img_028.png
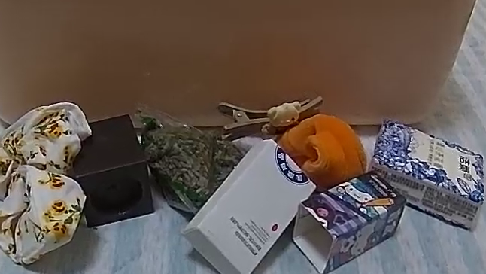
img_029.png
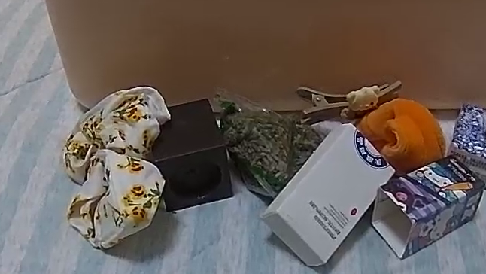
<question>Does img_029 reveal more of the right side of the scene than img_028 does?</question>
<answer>no</answer>
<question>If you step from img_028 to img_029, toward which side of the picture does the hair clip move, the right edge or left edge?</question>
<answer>right edge</answer>
